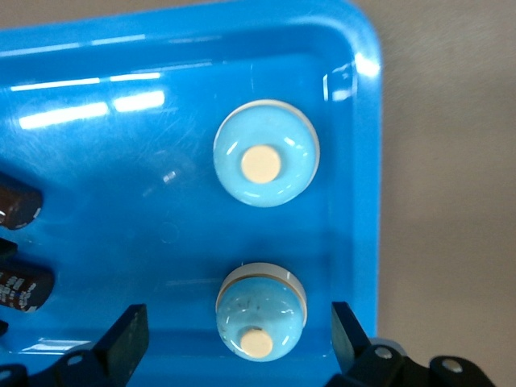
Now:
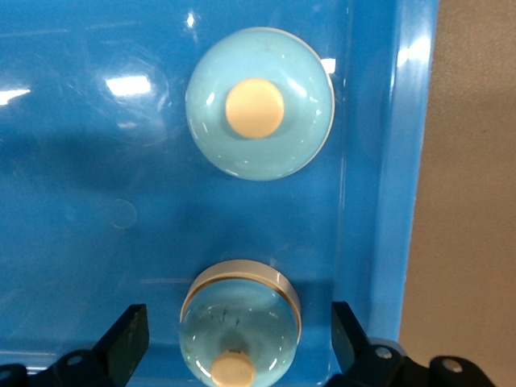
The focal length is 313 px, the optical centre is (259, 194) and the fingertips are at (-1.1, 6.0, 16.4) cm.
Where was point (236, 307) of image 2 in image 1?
[256, 297]
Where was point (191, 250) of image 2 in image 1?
[221, 257]
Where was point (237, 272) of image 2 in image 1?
[256, 272]
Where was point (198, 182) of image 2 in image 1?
[224, 207]
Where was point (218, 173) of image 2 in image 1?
[237, 200]
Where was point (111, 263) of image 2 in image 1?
[162, 269]
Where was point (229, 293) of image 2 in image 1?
[251, 288]
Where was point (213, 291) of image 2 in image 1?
[239, 287]
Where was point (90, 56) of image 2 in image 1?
[141, 122]
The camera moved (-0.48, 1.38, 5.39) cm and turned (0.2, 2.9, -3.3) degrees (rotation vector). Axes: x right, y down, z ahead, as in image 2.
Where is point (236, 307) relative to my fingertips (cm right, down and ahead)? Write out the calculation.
Match in image 1: (256, 297)
Lens distortion: small
With the camera's turn undone = (256, 297) rotated by (-0.2, -2.9, 3.3) degrees = (234, 298)
Shift in y = 298 - 307 = -9 px, too small to triangulate
Depth ~ 14.1 cm
Right of the camera = (x - centre x) * depth / focal length = (236 - 259) * 14.1 / 313 = -1.0 cm
Down from the camera = (y - centre y) * depth / focal length = (307 - 194) * 14.1 / 313 = 5.1 cm
From the fingertips = (right, down, depth) - fingertips = (-1.0, 5.1, 14.1) - (-1.1, 6.0, 16.4) = (0.1, -0.9, -2.3) cm
Would the fingertips close on that exact spot? maybe
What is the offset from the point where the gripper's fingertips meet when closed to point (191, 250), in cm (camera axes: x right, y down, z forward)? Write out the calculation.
Match in image 1: (221, 257)
Lens distortion: small
With the camera's turn undone = (221, 257) rotated by (-0.2, -2.9, 3.3) degrees = (201, 256)
Shift in x = 201 - 191 = 10 px
Pixels from centre = 201 - 259 = -58 px
Depth = (focal length * move right - pixels from centre * move ahead) / shift = (313 * (-0.48) - (-58) * 5.39) / 10 = (-150.24 - (-312.62)) / 10 = 162.38 / 10 = 16.2 cm
Right of the camera = (x - centre x) * depth / focal length = (191 - 259) * 16.2 / 313 = -3.5 cm
Down from the camera = (y - centre y) * depth / focal length = (250 - 194) * 16.2 / 313 = 2.9 cm
From the fingertips = (right, down, depth) - fingertips = (-3.5, 2.9, 16.2) - (-1.1, 6.0, 16.4) = (-2.4, -3.1, -0.2) cm
Would the fingertips close on that exact spot? no
